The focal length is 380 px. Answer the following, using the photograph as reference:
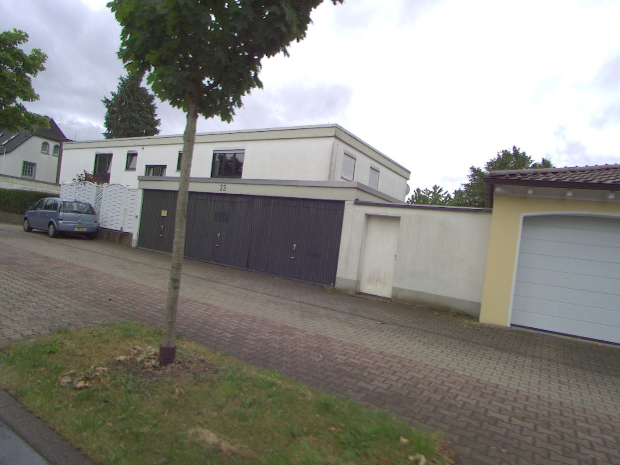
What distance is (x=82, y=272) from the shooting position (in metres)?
8.53

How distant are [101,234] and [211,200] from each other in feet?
22.8

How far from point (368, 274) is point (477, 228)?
2886mm

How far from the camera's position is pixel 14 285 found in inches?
261

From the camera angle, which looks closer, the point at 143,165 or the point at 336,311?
the point at 336,311

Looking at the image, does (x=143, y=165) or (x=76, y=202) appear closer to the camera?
(x=76, y=202)

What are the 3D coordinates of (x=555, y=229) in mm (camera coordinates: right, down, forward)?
(4825, -46, 7494)

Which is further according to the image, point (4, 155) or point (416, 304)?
point (4, 155)

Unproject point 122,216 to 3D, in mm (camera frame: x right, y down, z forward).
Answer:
(-8048, -672, 16443)

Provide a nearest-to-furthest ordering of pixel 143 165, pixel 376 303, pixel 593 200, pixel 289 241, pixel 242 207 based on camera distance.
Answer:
pixel 593 200 → pixel 376 303 → pixel 289 241 → pixel 242 207 → pixel 143 165

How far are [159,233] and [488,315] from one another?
1184 cm

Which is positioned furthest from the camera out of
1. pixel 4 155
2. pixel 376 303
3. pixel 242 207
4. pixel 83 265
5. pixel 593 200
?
pixel 4 155

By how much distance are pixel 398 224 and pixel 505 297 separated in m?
3.08

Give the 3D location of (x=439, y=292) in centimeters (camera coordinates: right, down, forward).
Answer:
(297, 134, 875)

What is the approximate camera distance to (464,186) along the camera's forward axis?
3530 cm

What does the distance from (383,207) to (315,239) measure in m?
2.20

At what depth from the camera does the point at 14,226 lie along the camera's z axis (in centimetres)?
1953

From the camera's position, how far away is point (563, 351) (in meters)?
6.10

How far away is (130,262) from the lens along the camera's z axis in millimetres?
11193

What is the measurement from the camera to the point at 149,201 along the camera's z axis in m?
15.2

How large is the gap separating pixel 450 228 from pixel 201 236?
27.6 feet

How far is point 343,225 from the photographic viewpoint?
33.4 feet

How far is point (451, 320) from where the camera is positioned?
7634 mm
